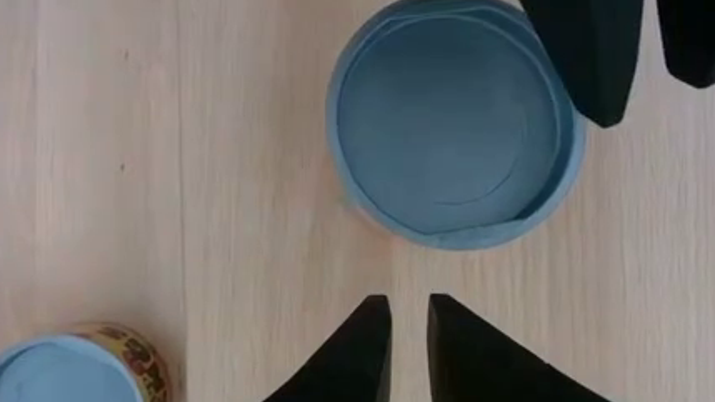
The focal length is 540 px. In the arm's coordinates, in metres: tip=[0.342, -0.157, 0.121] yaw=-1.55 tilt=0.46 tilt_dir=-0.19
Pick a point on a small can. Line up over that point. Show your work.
Small can: pixel (80, 376)
Where the gripper would land: (350, 294)
Error right in the picture ≈ -0.102 m
Error up in the picture ≈ -0.028 m
Picture right, in the arm's axes = (cos(yaw), sin(yaw)) = (cos(-1.55), sin(-1.55)) = (0.021, -1.000)
Picture up, in the arm's axes = (-sin(yaw), cos(yaw)) = (1.000, 0.021)
Move = error right × picture right + error up × picture up = -0.102 × (0.021, -1.000) + (-0.028) × (1.000, 0.021) = (-0.030, 0.101) m
Goal = tip + move = (0.342, -0.157) + (-0.030, 0.101) = (0.312, -0.056) m
Distance to move = √((-0.030)² + 0.101²) = 0.105 m
Already lined up (within 0.02 m)? 0.105 ≥ 0.02, so no
